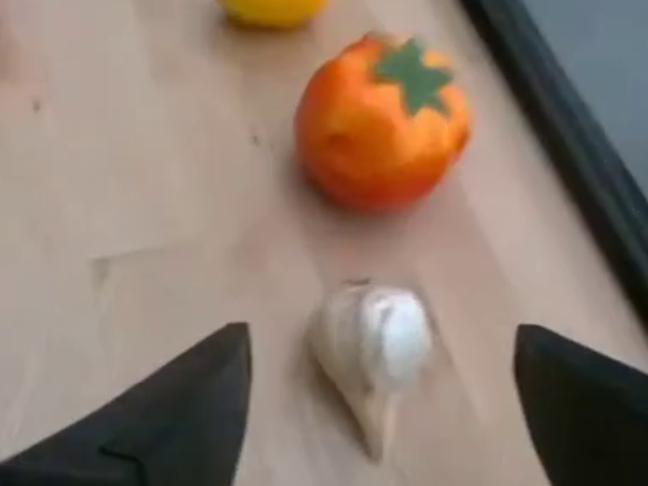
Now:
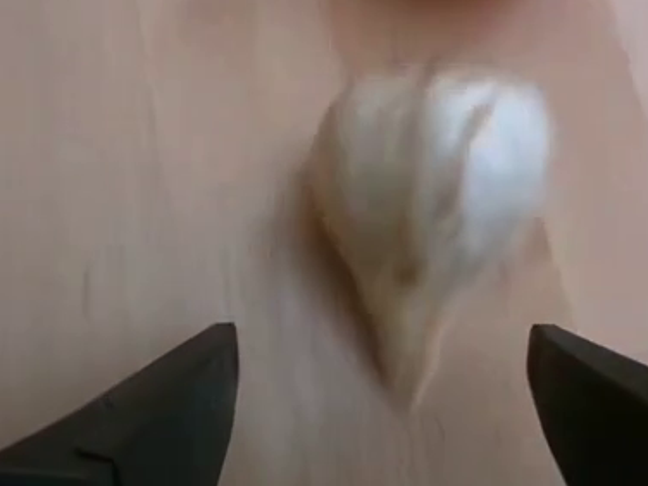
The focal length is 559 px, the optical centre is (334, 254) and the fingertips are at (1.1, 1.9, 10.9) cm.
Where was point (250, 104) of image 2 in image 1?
[272, 304]
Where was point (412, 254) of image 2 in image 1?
[367, 380]
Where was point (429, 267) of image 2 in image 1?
[377, 385]
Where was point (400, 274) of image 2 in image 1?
[364, 389]
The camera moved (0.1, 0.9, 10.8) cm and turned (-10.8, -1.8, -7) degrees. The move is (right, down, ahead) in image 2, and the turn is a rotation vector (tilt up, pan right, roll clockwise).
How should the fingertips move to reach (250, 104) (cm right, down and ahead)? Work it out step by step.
Same point in image 1: (272, 304)
Lens distortion: small
Without the rotation = (272, 304) rotated by (10.8, 1.8, 7) degrees = (290, 192)
Shift in y = 192 - 104 = 88 px
Pixels from centre = 192 - 254 = -62 px
Depth = (focal length · move down - pixels from centre · move ahead) / shift = (559 · 0.9 - (-62) · 10.8) / 88 = (503.1 - (-669.6)) / 88 = 1172.7 / 88 = 13.3 cm
Right of the camera = (x - centre x) · depth / focal length = (250 - 334) · 13.3 / 559 = -2.0 cm
Down from the camera = (y - centre y) · depth / focal length = (104 - 254) · 13.3 / 559 = -3.6 cm
Offset = (right, down, depth) - fingertips = (-2.0, -3.6, 13.3) - (1.1, 1.9, 10.9) = (-3.1, -5.5, 2.4) cm
Is that point where the fingertips would close? no
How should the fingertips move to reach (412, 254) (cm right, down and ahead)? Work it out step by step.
Same point in image 1: (367, 380)
Lens distortion: small
Without the rotation = (367, 380) rotated by (10.8, 1.8, 7) degrees = (375, 277)
Shift in x = 375 - 412 = -37 px
Pixels from centre = 375 - 334 = 41 px
Depth = (focal length · move right - pixels from centre · move ahead) / shift = (559 · 0.1 - 41 · 10.8) / (-37) = (55.9 - 442.8) / (-37) = -386.9 / (-37) = 10.5 cm
Right of the camera = (x - centre x) · depth / focal length = (412 - 334) · 10.5 / 559 = 1.5 cm
Down from the camera = (y - centre y) · depth / focal length = (254 - 254) · 10.5 / 559 = 0.0 cm
Offset = (right, down, depth) - fingertips = (1.5, 0.0, 10.5) - (1.1, 1.9, 10.9) = (0.4, -1.9, -0.4) cm
Is that point where the fingertips would close? no
